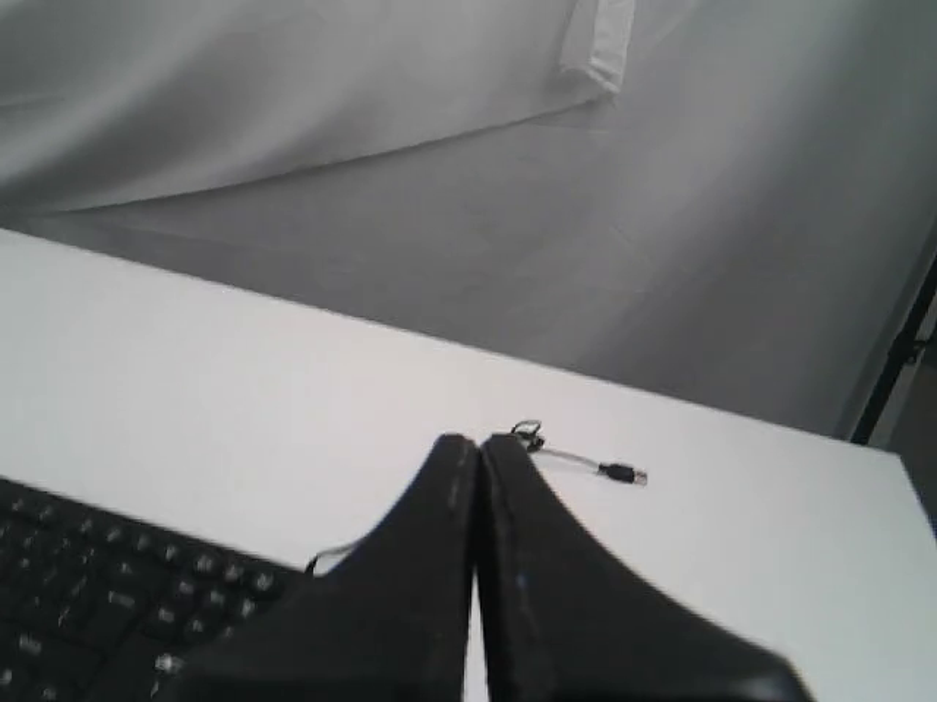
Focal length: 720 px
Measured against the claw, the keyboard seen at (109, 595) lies left.
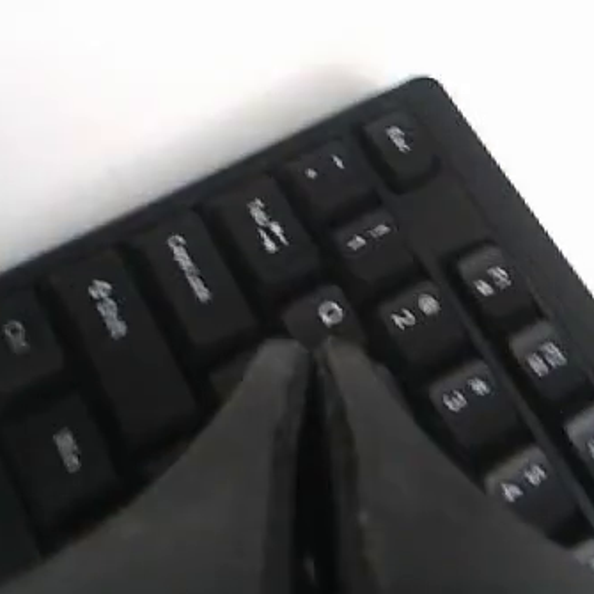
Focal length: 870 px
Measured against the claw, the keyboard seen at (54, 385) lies left.
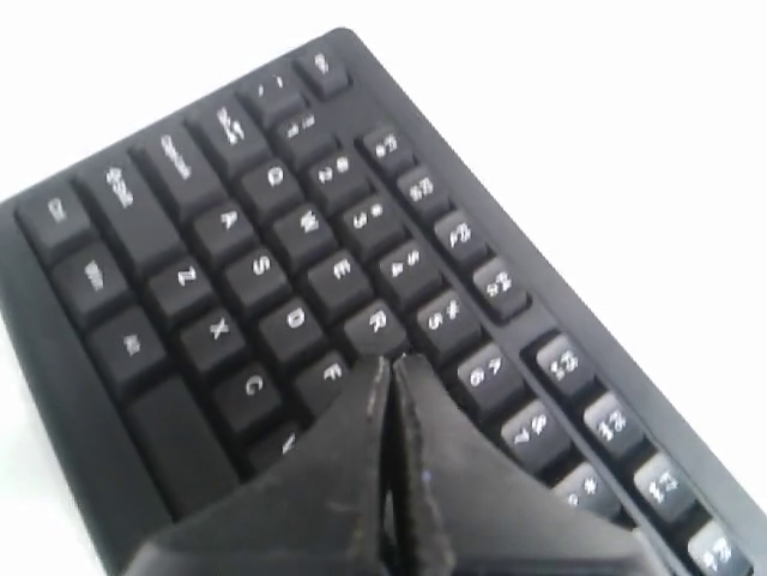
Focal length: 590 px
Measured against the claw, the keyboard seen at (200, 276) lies left.
